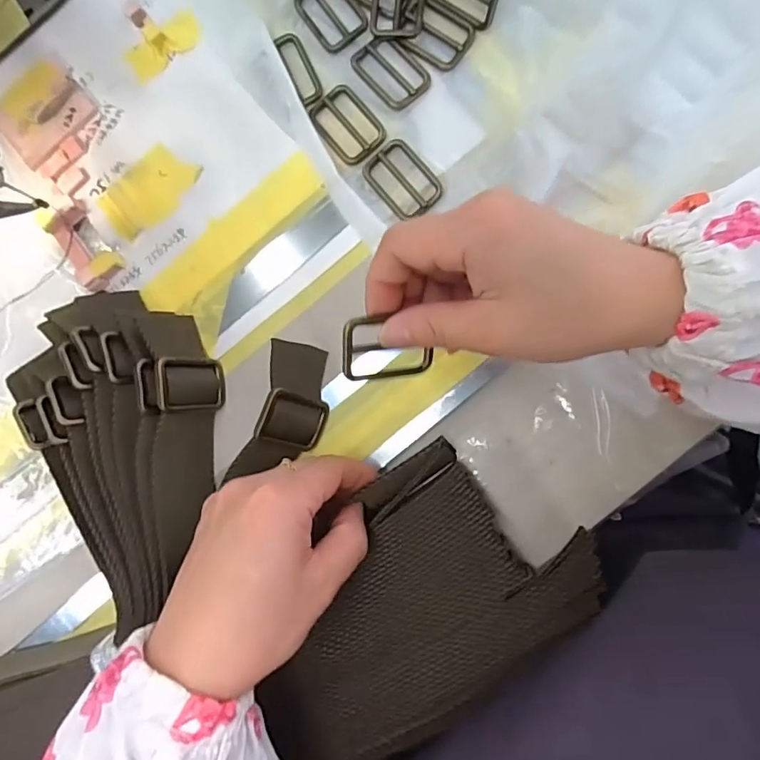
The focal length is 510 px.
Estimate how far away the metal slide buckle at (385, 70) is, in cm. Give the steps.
Endpoints: (366, 44), (417, 98)
True size: about 4.2 cm
Size in pixels = sqrt((417 - 366)^2 + (98 - 44)^2) = 74 px
Depth = focal length * true size / size in pixels = 510 * 4.2 / 74 = 28.9 cm
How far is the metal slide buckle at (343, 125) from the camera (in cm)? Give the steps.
Endpoints: (319, 96), (368, 156)
True size: about 4.4 cm
Size in pixels = sqrt((368 - 319)^2 + (156 - 96)^2) = 77 px
Depth = focal length * true size / size in pixels = 510 * 4.4 / 77 = 29.1 cm
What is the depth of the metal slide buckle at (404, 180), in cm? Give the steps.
Endpoints: (377, 150), (430, 210)
True size: about 4.5 cm
Size in pixels = sqrt((430 - 377)^2 + (210 - 150)^2) = 80 px
Depth = focal length * true size / size in pixels = 510 * 4.5 / 80 = 28.7 cm
